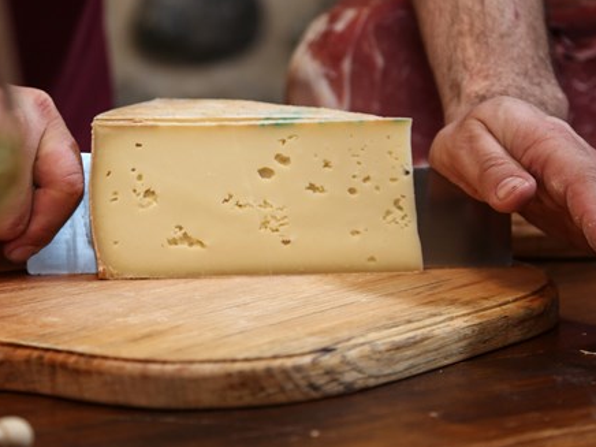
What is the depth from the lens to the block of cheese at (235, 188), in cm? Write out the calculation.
Edges: (88, 190), (413, 180)
Real span across the line of sight ≈ 16.9 cm
Span in pixels = √((413 − 88)² + (190 − 180)²) = 325 px
Focal length ≈ 1790 px
Depth = focal length × real span ÷ span in pixels = 1790 × 16.9 ÷ 325 = 93.1 cm
